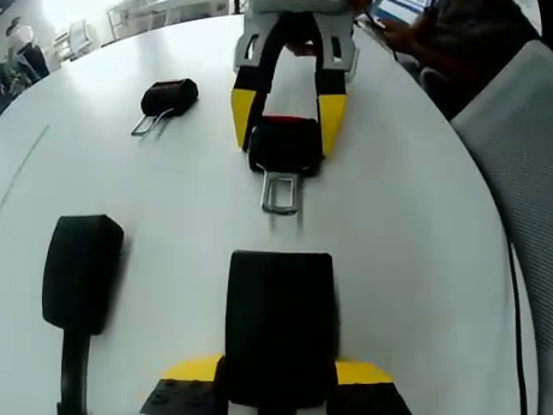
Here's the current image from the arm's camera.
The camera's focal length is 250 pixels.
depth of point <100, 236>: 12.3 cm
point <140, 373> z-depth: 10.3 cm
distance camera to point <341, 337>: 11.9 cm
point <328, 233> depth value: 15.5 cm
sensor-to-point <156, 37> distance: 43.9 cm
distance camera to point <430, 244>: 15.1 cm
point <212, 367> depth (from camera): 8.3 cm
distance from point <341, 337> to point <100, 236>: 14.9 cm
